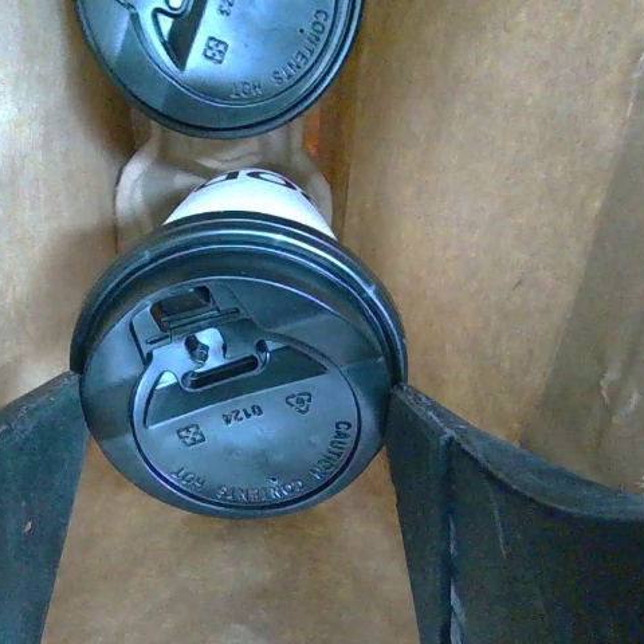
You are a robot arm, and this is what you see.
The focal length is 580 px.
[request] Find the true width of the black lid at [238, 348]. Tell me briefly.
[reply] About 3.0 inches.
